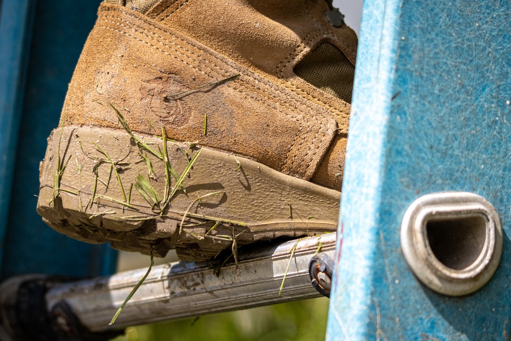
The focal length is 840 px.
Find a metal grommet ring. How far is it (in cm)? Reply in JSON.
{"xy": [451, 242], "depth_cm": 42.7}
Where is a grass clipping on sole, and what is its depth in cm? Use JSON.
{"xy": [134, 290], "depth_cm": 51.6}
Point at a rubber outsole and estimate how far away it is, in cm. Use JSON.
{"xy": [139, 191], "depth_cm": 49.3}
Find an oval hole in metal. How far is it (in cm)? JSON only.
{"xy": [457, 240], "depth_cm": 42.5}
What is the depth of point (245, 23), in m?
0.522
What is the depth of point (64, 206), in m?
0.504
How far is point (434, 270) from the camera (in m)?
0.400
